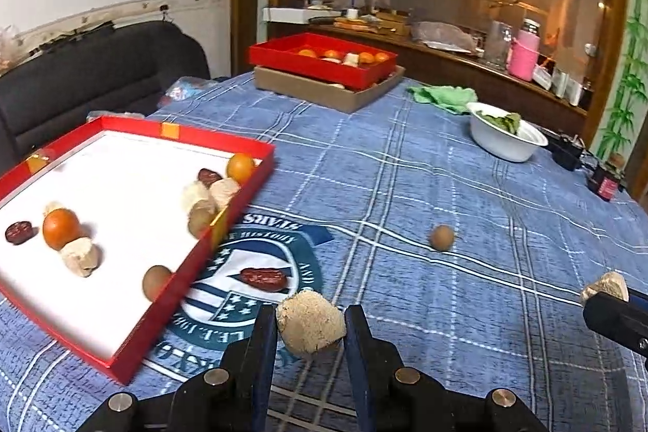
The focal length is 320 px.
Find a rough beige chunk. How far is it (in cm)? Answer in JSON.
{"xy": [308, 321], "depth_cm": 11.5}
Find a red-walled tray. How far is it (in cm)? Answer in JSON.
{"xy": [118, 171], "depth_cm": 30.1}
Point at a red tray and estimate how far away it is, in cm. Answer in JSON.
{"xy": [280, 54], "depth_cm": 50.5}
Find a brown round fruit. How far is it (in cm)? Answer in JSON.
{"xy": [61, 225], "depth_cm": 19.2}
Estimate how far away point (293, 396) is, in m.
0.161
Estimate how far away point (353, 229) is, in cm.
26.4
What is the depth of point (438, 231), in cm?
25.2
